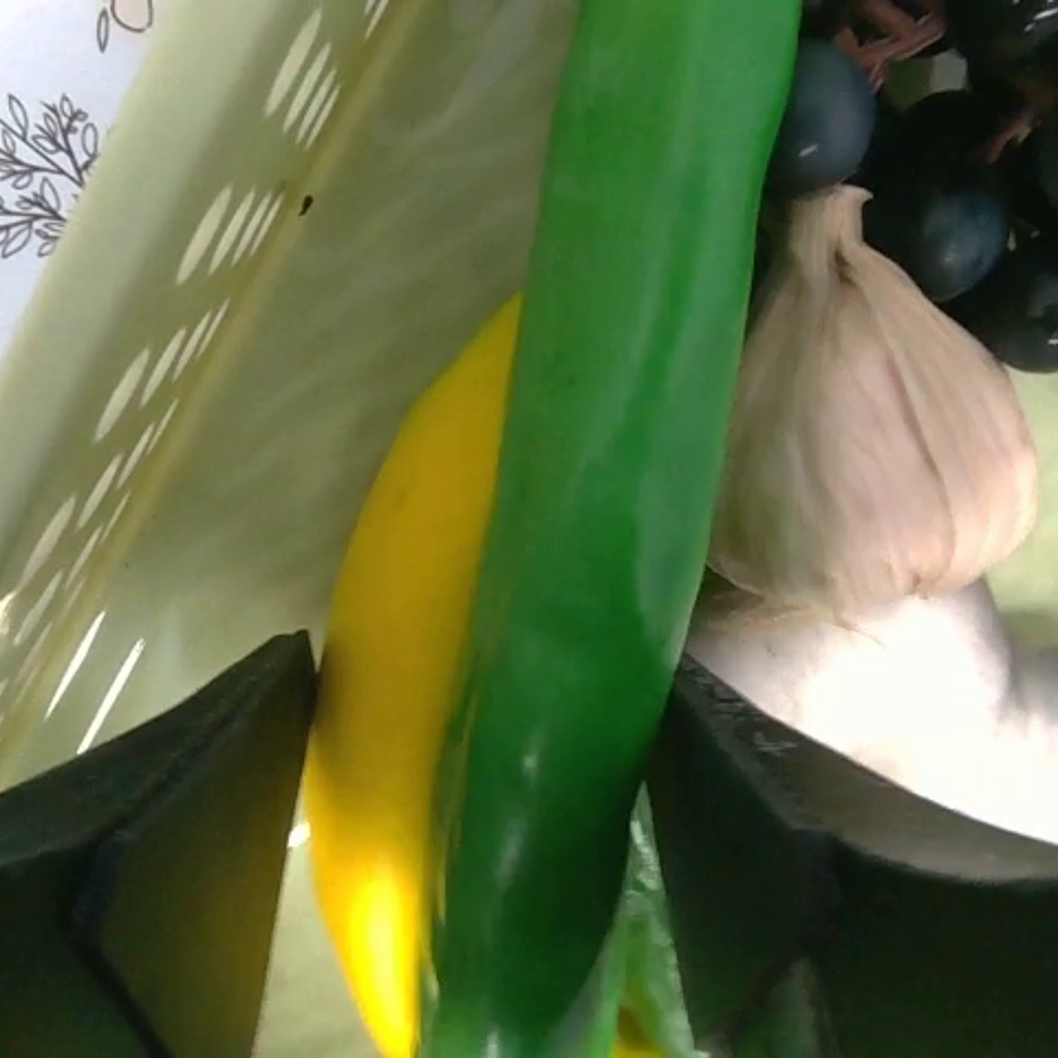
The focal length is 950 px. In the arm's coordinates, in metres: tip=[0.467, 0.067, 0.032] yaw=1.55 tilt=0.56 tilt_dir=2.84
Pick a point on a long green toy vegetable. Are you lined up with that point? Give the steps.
Long green toy vegetable: pixel (677, 71)
Where the gripper would land: (471, 658)
Gap right in the image ≈ 0.015 m
Gap up in the image ≈ 0.080 m
Image right, in the arm's axes = (cos(yaw), sin(yaw)) = (cos(1.55), sin(1.55)) = (0.021, 1.000)
Image up, in the arm's axes = (-sin(yaw), cos(yaw)) = (-1.000, 0.021)
Move = gap right × image right + gap up × image up = 0.015 × (0.021, 1.000) + 0.080 × (-1.000, 0.021) = (-0.080, 0.017) m
Target = tip + move = (0.467, 0.067) + (-0.080, 0.017) = (0.387, 0.084) m
Length of the move = √((-0.080)² + 0.017²) = 0.082 m
Lined up (within 0.02 m)? 0.082 ≥ 0.02, so no
